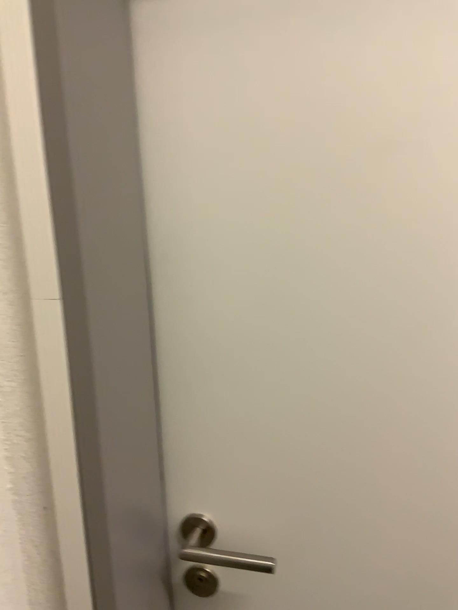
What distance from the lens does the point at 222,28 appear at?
0.60 m

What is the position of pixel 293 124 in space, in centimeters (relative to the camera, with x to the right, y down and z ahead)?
(8, -20, 60)

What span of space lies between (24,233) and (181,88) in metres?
0.26

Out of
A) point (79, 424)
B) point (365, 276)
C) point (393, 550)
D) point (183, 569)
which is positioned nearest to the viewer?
point (79, 424)

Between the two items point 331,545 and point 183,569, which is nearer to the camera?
point 331,545

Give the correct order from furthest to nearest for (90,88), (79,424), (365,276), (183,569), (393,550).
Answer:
(183,569)
(393,550)
(365,276)
(79,424)
(90,88)

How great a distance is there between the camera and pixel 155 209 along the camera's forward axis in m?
0.67

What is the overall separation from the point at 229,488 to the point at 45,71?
1.88 ft

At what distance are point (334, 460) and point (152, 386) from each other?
27cm

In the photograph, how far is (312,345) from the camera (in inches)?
25.6

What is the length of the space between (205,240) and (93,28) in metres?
0.27

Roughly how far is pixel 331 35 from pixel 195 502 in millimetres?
640

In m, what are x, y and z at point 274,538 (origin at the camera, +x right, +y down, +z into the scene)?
(0.07, 0.34, 0.73)

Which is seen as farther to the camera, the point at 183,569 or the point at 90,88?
the point at 183,569

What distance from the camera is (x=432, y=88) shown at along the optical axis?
0.55 meters

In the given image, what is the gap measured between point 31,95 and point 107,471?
419mm

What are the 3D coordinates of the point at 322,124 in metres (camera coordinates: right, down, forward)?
(0.11, -0.20, 0.59)

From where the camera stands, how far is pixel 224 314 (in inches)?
26.5

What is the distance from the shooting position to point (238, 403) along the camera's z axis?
0.69 metres

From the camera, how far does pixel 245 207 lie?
25.0 inches

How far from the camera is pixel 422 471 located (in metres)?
0.64

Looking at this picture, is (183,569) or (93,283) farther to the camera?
(183,569)

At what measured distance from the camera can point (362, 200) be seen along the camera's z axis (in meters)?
0.60
